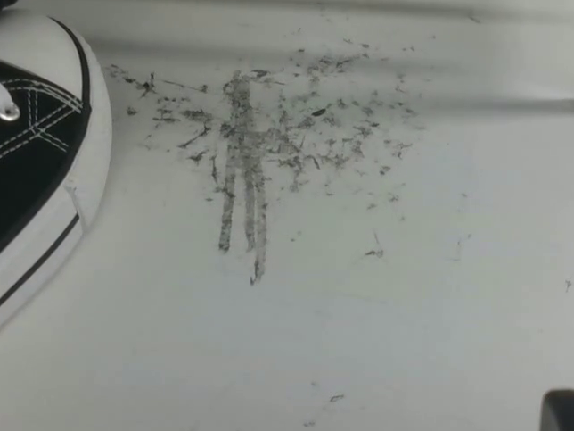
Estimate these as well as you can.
From the viewpoint, the spot at pixel (x=463, y=46) is farther than the spot at pixel (x=340, y=235) by approximately 0.116 m.
The spot at pixel (x=234, y=9) lies at a distance from the spot at pixel (x=463, y=46) of about 0.160 m.
In this photo, of the spot at pixel (x=107, y=73) and the spot at pixel (x=474, y=128), the more distant one is the spot at pixel (x=107, y=73).
The spot at pixel (x=234, y=9) sits 0.551 m from the camera.
Measured in 3D, the distance from the spot at pixel (x=107, y=73) to the spot at pixel (x=474, y=128) is 0.224 m.
The straight-line distance between the spot at pixel (x=335, y=151) and the spot at pixel (x=40, y=180) is 0.146 m.
Between the spot at pixel (x=40, y=180) and the spot at pixel (x=335, y=151), the more distant from the lens is the spot at pixel (x=335, y=151).
